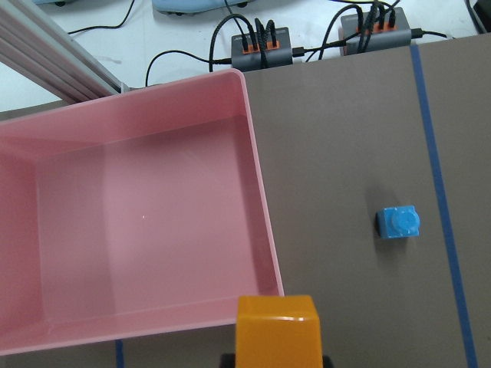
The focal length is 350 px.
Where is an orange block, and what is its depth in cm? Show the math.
Location: (276, 330)
Opposite edges: (235, 331), (321, 331)
Apparent span = 321 - 235 = 86 px
Real span ≈ 3.3 cm
Depth = focal length × real span / apparent span = 350 × 3.3 / 86 = 13.4 cm
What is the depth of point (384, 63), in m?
0.439
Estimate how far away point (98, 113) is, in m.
0.398
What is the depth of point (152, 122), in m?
0.438
